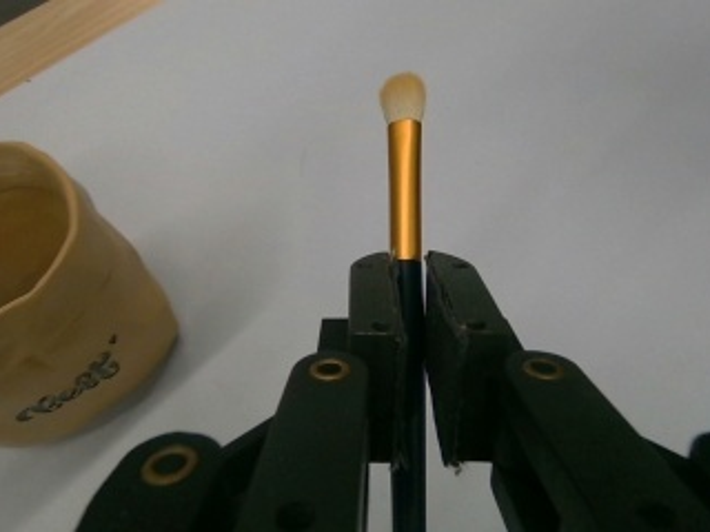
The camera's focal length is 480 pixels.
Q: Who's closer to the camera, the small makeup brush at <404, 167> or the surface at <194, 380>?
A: small makeup brush at <404, 167>
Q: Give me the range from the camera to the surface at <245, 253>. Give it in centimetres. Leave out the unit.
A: 21.4
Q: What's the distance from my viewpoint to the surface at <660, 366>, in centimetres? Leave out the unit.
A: 18.0
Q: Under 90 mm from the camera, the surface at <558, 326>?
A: Nope
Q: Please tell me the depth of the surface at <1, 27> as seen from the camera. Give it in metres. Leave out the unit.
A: 0.327
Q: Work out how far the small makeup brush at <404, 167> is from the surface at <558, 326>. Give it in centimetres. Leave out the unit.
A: 12.3
